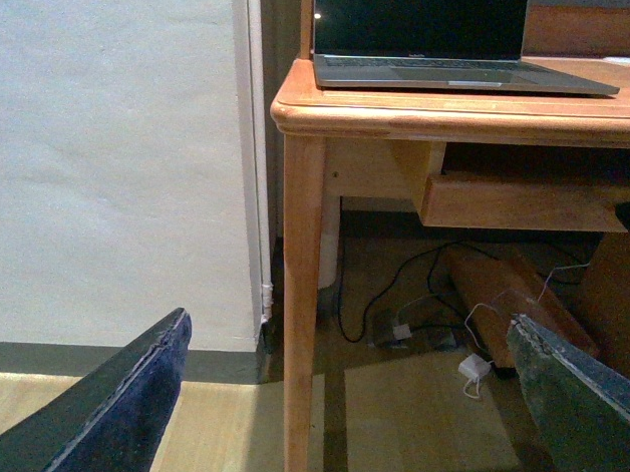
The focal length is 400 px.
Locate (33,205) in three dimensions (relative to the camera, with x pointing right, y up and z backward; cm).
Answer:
(-51.1, 5.5, -72.0)

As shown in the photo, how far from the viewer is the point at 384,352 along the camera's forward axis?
108.0cm

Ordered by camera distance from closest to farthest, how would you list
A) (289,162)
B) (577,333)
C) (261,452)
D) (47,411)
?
(47,411)
(289,162)
(261,452)
(577,333)

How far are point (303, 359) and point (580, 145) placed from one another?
375mm

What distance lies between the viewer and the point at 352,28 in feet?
1.762

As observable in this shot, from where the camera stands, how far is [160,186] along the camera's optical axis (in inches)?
27.79

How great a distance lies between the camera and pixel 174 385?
91mm

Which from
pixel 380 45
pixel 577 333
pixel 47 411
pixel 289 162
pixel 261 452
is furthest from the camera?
pixel 577 333

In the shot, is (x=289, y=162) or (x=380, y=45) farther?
(x=380, y=45)

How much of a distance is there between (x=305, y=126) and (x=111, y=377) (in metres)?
0.289

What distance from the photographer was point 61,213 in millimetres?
729

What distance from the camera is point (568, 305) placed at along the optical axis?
1267mm

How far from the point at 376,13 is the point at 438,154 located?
0.284m

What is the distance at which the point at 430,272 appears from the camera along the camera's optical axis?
141.2 centimetres

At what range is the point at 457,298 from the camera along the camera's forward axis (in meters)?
1.292

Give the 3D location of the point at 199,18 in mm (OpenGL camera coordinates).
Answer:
(-167, 313, -576)

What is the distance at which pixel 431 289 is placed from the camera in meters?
1.329

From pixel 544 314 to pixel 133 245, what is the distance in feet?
3.588

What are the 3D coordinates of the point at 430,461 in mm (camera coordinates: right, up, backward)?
(241, -469, -818)

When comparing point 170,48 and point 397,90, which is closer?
point 397,90

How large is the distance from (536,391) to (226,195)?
0.673m

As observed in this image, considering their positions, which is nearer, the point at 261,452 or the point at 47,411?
the point at 47,411

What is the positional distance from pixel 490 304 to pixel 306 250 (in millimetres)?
934
